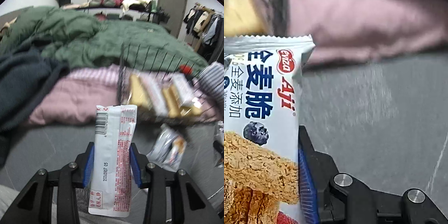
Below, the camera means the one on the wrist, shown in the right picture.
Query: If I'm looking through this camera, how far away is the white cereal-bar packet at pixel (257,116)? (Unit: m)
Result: About 0.099 m
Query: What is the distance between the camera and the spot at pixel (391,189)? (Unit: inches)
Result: About 10.1 in
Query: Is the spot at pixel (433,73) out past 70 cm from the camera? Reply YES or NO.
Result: NO
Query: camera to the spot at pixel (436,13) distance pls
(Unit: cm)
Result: About 33.8 cm
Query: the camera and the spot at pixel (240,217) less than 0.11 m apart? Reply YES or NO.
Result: YES
